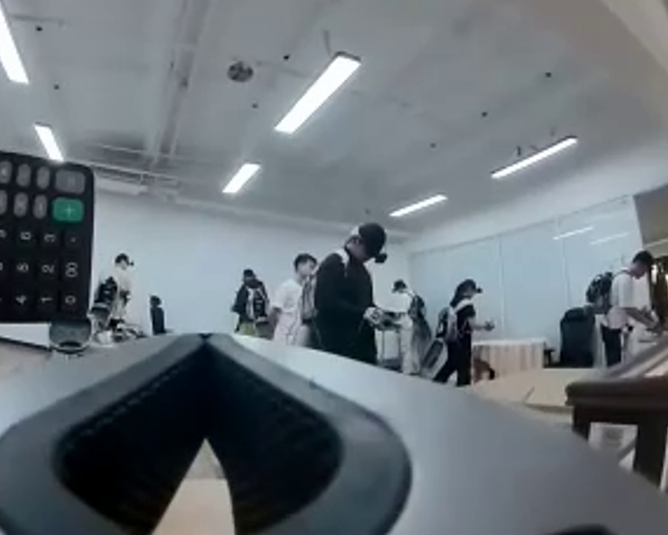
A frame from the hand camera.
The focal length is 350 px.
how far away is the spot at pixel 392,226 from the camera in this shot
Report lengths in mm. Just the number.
7056
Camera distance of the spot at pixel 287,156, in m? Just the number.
5.572
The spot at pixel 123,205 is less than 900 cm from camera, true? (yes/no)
Yes
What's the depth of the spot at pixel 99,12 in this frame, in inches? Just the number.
81.0
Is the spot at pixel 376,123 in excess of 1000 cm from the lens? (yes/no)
No
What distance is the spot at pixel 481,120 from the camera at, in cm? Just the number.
473.3
